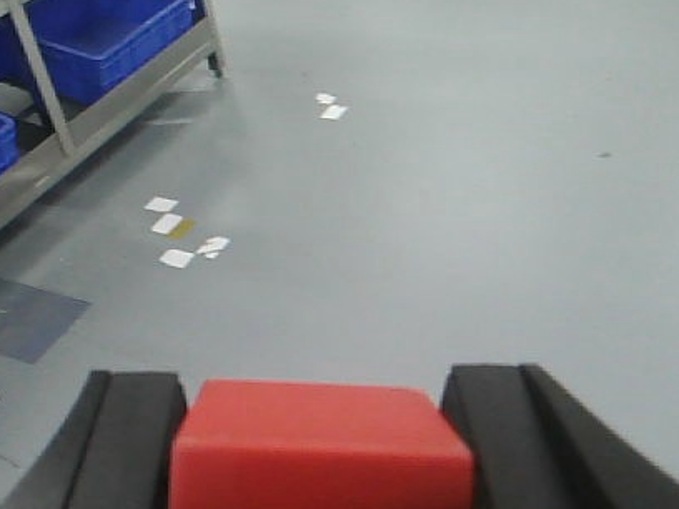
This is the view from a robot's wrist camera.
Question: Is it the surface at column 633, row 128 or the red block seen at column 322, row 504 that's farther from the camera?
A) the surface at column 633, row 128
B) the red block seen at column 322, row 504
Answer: A

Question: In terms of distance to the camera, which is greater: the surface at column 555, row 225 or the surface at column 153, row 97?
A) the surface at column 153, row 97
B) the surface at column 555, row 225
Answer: A

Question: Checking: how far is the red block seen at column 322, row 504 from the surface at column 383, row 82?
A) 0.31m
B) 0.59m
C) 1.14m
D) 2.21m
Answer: D

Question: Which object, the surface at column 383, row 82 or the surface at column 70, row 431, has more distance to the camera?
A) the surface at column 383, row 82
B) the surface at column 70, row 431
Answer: A

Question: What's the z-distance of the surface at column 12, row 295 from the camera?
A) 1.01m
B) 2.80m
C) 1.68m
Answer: C

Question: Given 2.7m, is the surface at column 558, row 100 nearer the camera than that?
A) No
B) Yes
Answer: B

